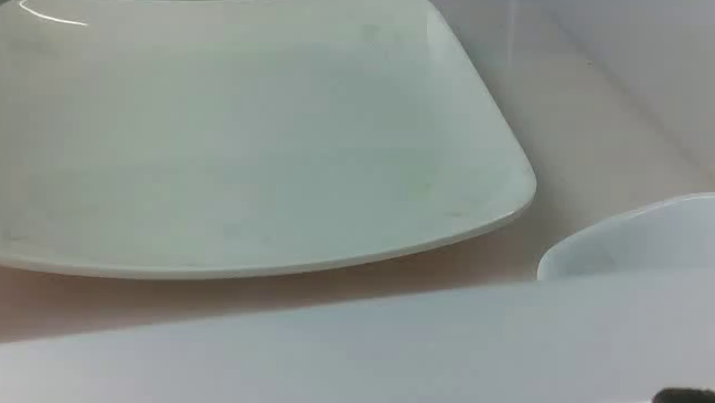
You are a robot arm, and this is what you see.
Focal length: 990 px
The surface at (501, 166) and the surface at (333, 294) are 10.0 cm apart.
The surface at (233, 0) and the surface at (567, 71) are 19.0 cm apart.
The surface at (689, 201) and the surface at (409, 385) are 24.2 cm apart.
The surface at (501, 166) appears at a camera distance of 42.0 cm.
